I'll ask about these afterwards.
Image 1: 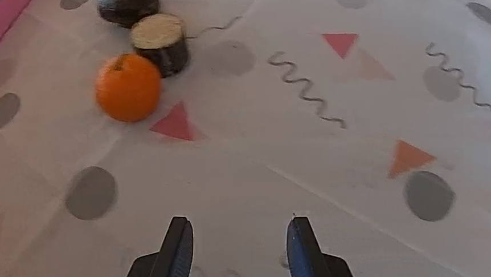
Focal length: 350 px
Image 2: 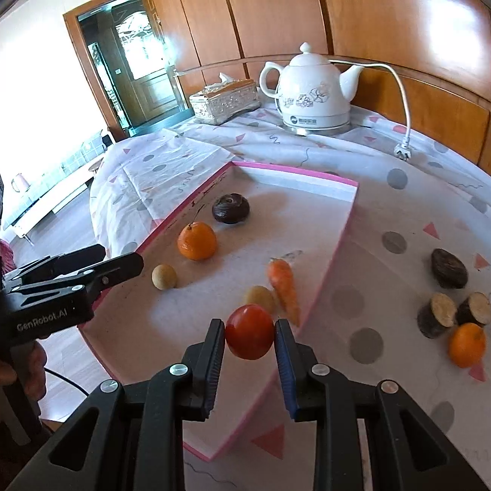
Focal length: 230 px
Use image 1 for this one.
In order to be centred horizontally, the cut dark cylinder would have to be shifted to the right.
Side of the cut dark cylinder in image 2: right.
